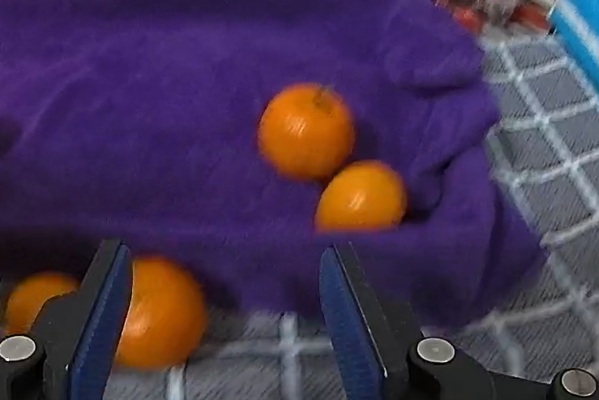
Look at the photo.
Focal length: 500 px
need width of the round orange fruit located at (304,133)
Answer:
Approx. 0.043 m.
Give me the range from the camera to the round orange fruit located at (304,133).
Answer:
Approx. 0.213 m.
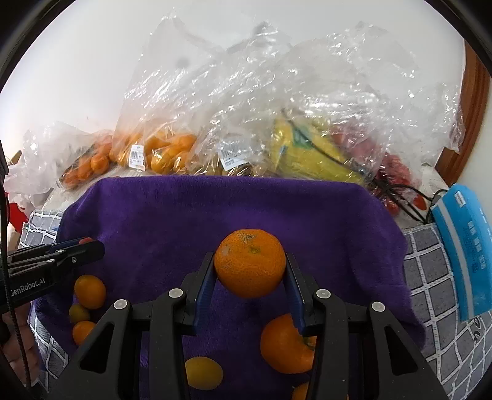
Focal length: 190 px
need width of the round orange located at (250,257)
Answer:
Approx. 0.039 m.
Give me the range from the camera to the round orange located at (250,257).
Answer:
Approx. 0.095 m.
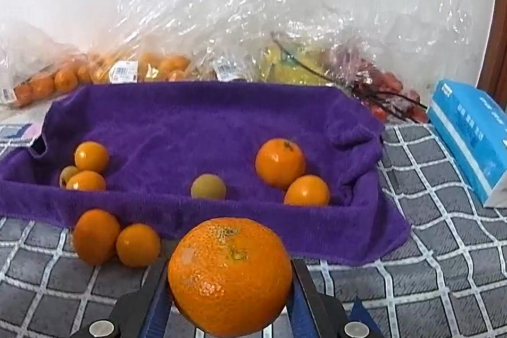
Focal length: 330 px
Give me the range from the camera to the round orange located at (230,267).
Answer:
Approx. 0.096 m.
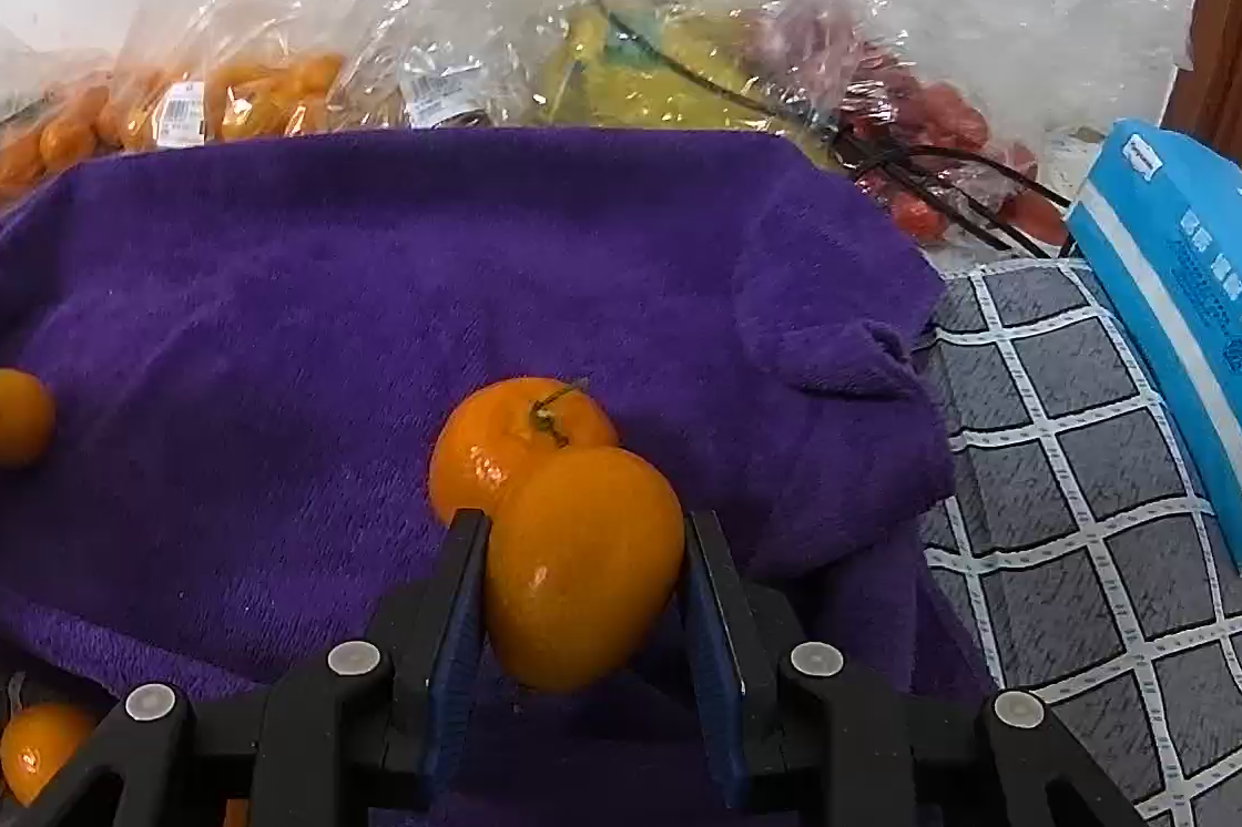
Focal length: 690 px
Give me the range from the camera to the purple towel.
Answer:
Approx. 0.214 m.
